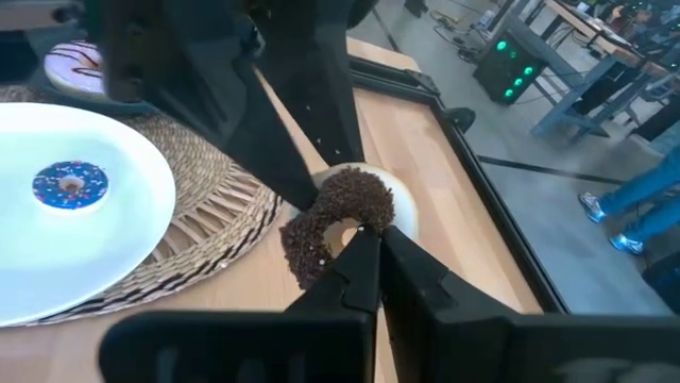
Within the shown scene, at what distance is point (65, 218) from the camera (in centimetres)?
26.4

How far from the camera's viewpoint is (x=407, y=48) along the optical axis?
11.331 feet

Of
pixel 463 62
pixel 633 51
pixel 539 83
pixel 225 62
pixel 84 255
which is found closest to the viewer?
pixel 225 62

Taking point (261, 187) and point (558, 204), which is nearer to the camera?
point (261, 187)

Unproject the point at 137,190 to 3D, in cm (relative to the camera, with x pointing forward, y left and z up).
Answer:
(30.0, 17.7, 0.0)

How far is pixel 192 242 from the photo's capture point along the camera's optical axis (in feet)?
0.991

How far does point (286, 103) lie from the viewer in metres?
0.152

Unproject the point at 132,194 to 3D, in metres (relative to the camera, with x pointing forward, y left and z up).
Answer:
(0.298, 0.180, -0.003)

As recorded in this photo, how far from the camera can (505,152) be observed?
110.13 inches

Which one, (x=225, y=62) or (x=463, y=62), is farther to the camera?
(x=463, y=62)

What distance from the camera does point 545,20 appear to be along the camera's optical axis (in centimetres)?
371.9

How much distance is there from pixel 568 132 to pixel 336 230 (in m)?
4.379

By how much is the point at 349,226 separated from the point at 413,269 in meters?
0.040

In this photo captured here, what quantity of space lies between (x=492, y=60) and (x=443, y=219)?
3.613 m

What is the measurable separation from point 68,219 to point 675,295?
3.192 meters

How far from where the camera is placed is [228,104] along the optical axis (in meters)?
0.107

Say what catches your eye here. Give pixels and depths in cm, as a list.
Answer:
- brown-sprinkled donut [338,226]: 11.3 cm

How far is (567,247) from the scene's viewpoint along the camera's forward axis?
2254 mm
